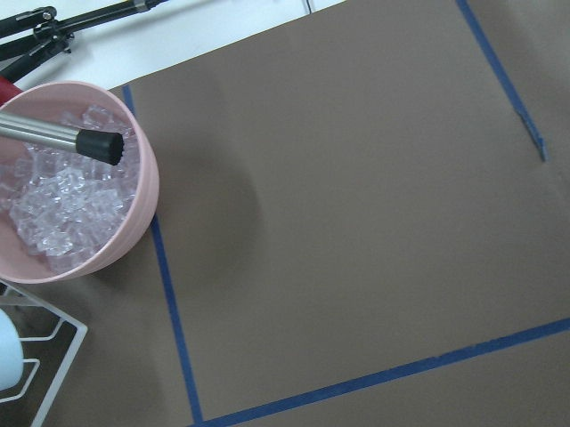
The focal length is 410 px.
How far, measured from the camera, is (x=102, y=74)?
54.5cm

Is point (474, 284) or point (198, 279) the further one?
point (198, 279)

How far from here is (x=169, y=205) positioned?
457 mm

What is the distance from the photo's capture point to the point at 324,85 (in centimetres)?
45.7

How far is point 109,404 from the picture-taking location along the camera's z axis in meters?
0.419

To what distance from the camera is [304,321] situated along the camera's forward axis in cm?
40.3

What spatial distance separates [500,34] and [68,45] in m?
0.540

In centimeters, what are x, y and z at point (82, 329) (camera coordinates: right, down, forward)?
(-21.5, 12.1, 43.8)

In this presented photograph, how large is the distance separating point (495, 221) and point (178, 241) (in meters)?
0.319

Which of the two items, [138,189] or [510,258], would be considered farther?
[510,258]

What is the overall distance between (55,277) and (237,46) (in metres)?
0.319

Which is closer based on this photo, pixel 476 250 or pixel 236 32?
pixel 476 250

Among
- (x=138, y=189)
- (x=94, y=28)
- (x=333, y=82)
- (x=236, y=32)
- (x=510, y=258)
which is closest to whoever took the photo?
(x=138, y=189)

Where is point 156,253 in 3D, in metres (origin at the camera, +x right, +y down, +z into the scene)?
(-0.139, 0.041, 0.447)

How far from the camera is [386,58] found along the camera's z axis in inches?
17.77

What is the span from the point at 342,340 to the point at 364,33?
0.332 m

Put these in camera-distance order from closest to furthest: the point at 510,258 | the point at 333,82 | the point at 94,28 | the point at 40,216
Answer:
1. the point at 510,258
2. the point at 40,216
3. the point at 333,82
4. the point at 94,28

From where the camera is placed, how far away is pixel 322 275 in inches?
16.15

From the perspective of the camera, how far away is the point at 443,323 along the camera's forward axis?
1.248 feet

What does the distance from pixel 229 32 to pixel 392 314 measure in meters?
0.390

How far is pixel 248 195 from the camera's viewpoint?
443 mm

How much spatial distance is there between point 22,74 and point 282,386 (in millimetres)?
522

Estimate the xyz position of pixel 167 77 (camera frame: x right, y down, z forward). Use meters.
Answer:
(-0.141, -0.166, 0.497)
